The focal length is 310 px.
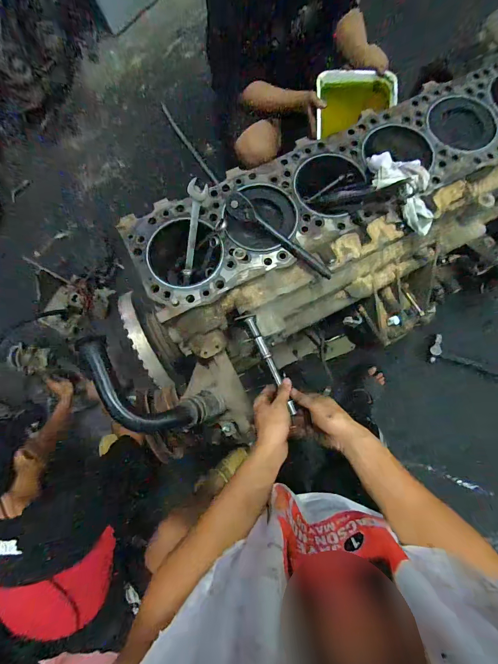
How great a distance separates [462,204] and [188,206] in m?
0.54

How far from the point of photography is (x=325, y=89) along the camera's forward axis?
895 mm

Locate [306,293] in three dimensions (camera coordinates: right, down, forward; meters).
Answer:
(0.115, -0.078, 0.621)

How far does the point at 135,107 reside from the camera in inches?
21.02

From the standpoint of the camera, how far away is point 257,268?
1.892 feet

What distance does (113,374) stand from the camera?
1.450ft

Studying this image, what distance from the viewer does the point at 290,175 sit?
61.6 cm

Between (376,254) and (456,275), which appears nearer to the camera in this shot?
(376,254)

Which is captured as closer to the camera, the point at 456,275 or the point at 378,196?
the point at 378,196

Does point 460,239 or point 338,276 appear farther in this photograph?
point 460,239

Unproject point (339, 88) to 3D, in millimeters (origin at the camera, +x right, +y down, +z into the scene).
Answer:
(260, -697, 886)

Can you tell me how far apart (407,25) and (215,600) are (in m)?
1.32

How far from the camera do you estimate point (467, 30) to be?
2.504 ft

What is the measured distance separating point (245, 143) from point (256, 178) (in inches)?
20.99

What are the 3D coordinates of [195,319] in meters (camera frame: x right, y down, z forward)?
(-0.097, -0.022, 0.564)

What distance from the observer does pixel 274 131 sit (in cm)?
104.4

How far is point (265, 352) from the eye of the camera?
562mm

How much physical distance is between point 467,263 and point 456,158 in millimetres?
404

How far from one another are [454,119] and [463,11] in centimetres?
37.7

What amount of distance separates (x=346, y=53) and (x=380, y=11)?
4.81 inches

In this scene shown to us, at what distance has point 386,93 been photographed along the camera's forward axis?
2.821 feet

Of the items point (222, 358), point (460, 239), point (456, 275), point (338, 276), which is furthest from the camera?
point (456, 275)

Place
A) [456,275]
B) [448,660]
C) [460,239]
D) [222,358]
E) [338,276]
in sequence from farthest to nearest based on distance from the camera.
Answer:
1. [456,275]
2. [460,239]
3. [338,276]
4. [222,358]
5. [448,660]
